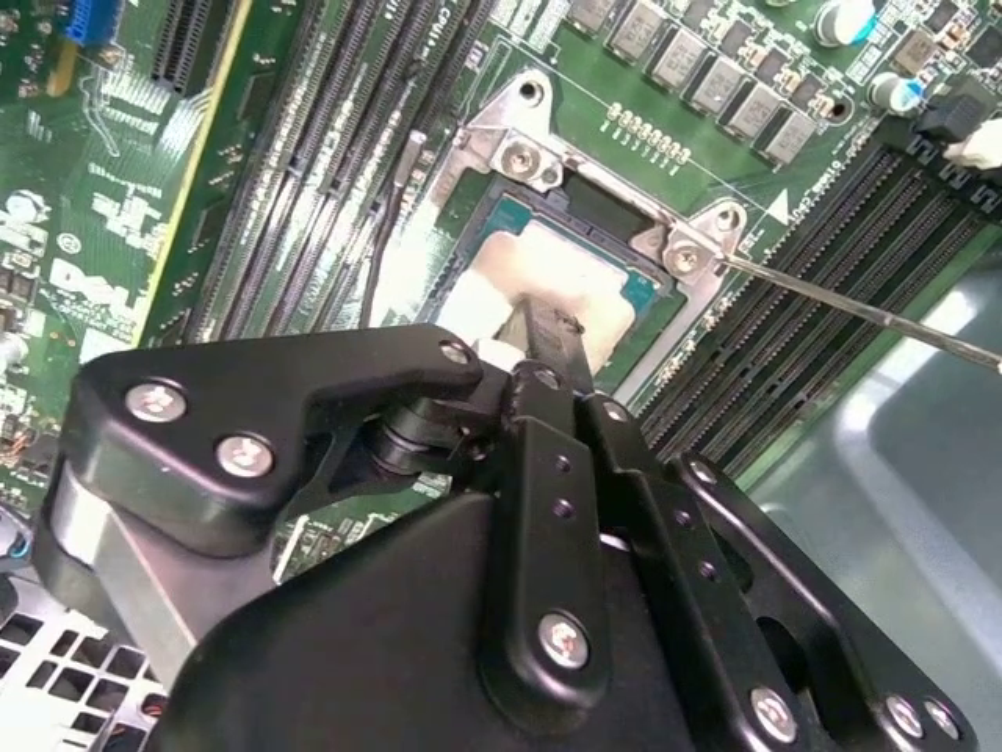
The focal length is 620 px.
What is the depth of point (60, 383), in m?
0.176
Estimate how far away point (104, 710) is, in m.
0.225
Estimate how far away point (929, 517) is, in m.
0.142
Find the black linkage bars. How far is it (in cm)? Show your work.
Location: (540, 517)
Edge pixels: (490, 545), (598, 545)
Apparent span = 598 - 490 = 108 px
True span ≈ 1.4 cm
Depth = focal length · true span / apparent span = 620 · 1.4 / 108 = 8.0 cm
